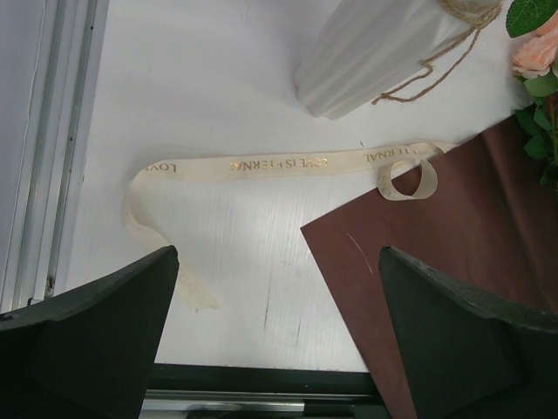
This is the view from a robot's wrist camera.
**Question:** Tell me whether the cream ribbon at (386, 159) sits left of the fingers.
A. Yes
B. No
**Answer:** B

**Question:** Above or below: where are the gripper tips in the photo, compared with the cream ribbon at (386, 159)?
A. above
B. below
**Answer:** B

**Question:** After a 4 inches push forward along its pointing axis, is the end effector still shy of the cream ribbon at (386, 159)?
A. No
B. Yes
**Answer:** B

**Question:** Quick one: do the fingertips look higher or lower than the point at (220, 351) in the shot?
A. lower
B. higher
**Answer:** B

